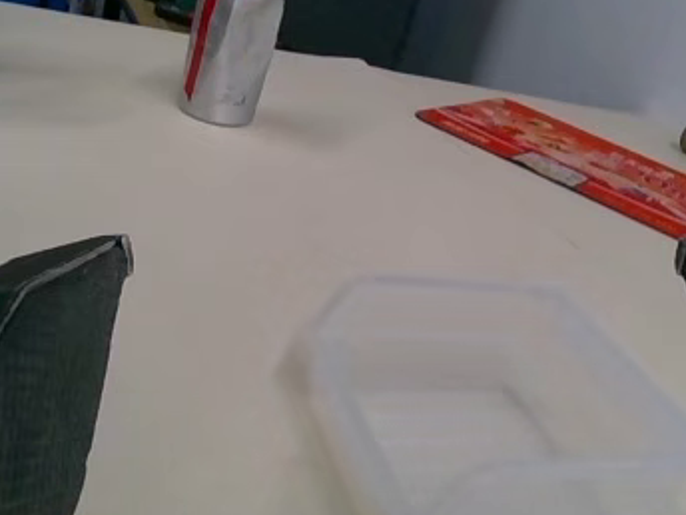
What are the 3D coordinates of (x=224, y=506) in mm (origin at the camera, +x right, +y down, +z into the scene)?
(-35, 74, 240)

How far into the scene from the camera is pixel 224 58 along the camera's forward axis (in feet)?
1.66

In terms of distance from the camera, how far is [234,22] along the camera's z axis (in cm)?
49.4

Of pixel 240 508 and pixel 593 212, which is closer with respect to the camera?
pixel 240 508

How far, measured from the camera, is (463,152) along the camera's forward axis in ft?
2.07

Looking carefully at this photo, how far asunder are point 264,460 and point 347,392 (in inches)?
1.98

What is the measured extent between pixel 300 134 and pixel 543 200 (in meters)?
0.19

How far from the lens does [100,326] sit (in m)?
0.09

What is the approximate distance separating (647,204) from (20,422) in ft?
2.07

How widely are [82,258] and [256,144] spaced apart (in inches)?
17.10

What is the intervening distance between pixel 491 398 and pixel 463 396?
13 mm

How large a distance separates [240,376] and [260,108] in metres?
0.33

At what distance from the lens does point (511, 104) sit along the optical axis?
0.82m

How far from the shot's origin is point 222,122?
0.53m

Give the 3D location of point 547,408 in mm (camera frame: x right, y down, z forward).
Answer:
(85, 62, 328)

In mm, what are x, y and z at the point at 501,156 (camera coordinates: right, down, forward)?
(132, -84, 649)

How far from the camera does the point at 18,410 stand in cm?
7.2

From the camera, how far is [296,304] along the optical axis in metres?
0.35

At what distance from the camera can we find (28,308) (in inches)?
2.89

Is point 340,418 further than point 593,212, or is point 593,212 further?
point 593,212
